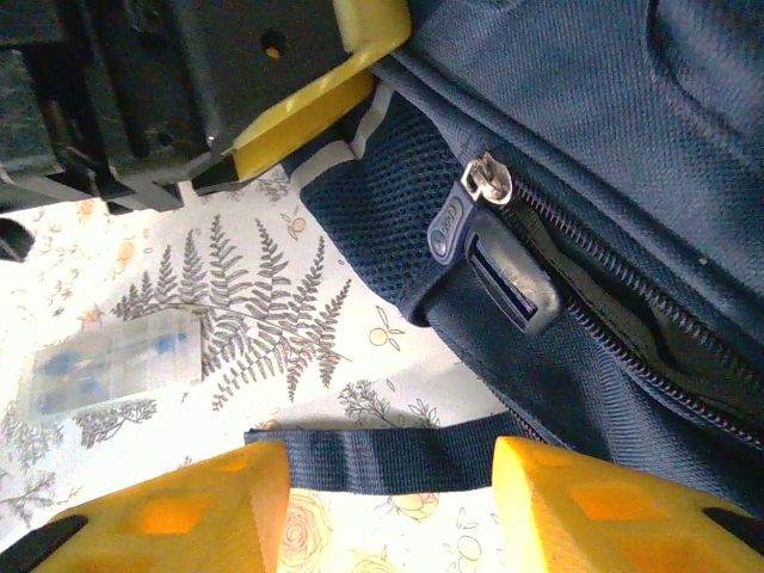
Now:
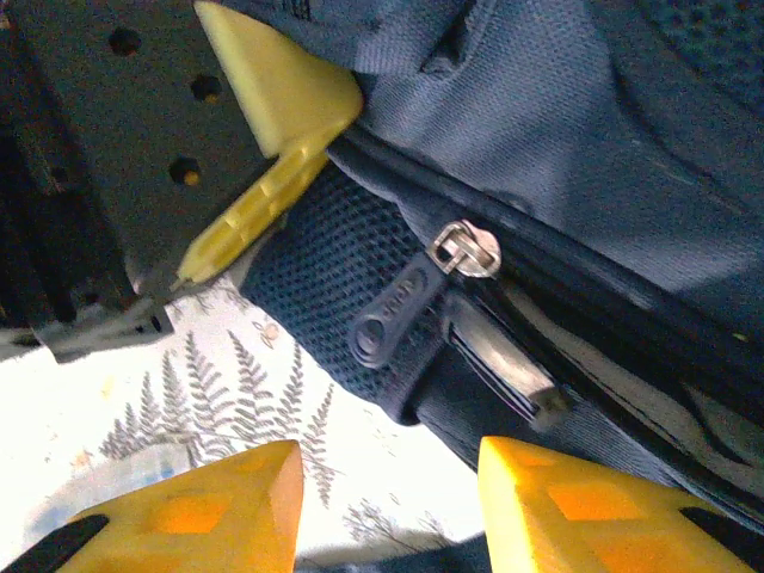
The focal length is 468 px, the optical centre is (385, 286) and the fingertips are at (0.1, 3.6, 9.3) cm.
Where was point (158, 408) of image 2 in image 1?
[175, 280]
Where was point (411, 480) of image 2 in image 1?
[409, 372]
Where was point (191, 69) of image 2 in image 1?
out of view
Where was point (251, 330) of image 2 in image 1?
[278, 220]
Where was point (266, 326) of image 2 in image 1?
[294, 219]
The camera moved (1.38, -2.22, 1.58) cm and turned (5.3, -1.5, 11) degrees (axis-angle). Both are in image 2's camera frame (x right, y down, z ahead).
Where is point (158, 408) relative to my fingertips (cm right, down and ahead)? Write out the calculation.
Same point in image 1: (175, 280)
Lens distortion: small
Corrected for the turn = (175, 280) rotated by (-5.3, 1.5, -11) degrees = (195, 362)
Parallax in y = 362 - 408 = -46 px
Pixels from centre = 362 - 286 = 76 px
Depth = (focal length × move down - pixels from centre × move ahead) / parallax = (468 × (-2.22) - 76 × 1.58) / (-46) = (-1038.96 - 120.08) / (-46) = -1159.04 / (-46) = 25.2 cm
Right of the camera ≈ -12.4 cm
Down from the camera ≈ 6.7 cm
From the fingertips = (right, down, depth) - fingertips = (-12.4, 6.7, 25.2) - (0.1, 3.6, 9.3) = (-12.5, 3.1, 15.9) cm
Between the fingers? no
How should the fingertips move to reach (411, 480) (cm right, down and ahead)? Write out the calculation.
Same point in image 1: (409, 372)
Lens distortion: small
Corrected for the turn = (409, 372) rotated by (-5.3, 1.5, -11) degrees = (442, 410)
Parallax in y = 410 - 480 = -70 px
Pixels from centre = 410 - 286 = 124 px
Depth = (focal length × move down - pixels from centre × move ahead) / parallax = (468 × (-2.22) - 124 × 1.58) / (-70) = (-1038.96 - 195.92) / (-70) = -1234.88 / (-70) = 17.6 cm
Right of the camera = (x - centre x) × depth / focal length = (411 - 385) × 17.6 / 468 = 1.0 cm
Down from the camera = (y - centre y) × depth / focal length = (480 - 286) × 17.6 / 468 = 7.3 cm
From the fingertips = (right, down, depth) - fingertips = (1.0, 7.3, 17.6) - (0.1, 3.6, 9.3) = (0.9, 3.7, 8.3) cm
Between the fingers? no
